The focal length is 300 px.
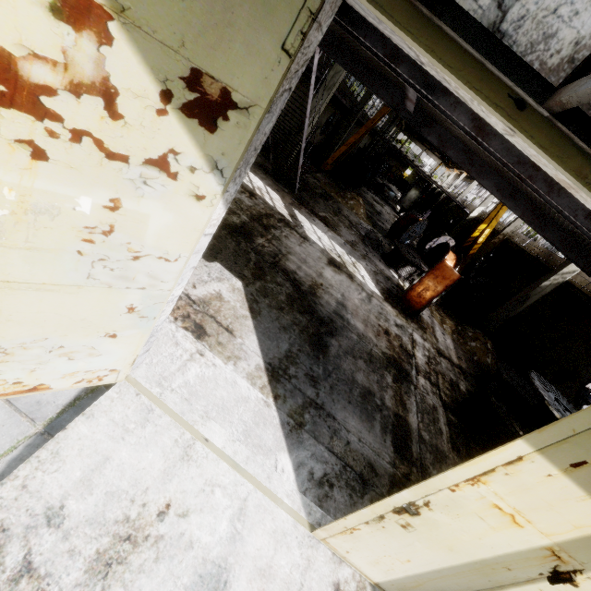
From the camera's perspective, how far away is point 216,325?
15.8 feet

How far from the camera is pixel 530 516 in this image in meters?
2.37

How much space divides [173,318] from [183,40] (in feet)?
11.9

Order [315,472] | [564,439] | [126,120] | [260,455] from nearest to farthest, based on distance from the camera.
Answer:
[126,120], [564,439], [260,455], [315,472]

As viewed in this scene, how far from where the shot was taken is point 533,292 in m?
12.7

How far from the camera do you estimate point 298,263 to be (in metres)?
8.16

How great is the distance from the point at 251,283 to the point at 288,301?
93cm

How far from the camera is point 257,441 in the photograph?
3830 millimetres

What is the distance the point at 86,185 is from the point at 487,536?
13.4ft

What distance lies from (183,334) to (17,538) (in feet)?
8.05

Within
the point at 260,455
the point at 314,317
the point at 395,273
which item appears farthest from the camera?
the point at 395,273

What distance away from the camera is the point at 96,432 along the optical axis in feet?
9.87

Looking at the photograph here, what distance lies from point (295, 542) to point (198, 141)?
4.04 metres

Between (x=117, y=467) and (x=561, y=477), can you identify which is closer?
(x=561, y=477)

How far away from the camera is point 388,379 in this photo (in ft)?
22.1

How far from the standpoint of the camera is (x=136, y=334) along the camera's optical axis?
283 cm

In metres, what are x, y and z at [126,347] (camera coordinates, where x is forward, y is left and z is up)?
(2.92, 1.67, -0.52)

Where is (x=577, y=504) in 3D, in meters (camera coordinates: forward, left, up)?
(2.20, -2.10, -1.56)

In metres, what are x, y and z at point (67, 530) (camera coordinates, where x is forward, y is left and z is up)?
(2.54, 1.95, -2.02)

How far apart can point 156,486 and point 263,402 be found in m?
1.66

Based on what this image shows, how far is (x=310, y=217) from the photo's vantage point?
38.2ft

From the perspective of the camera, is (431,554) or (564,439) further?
(431,554)

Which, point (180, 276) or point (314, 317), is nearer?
point (180, 276)
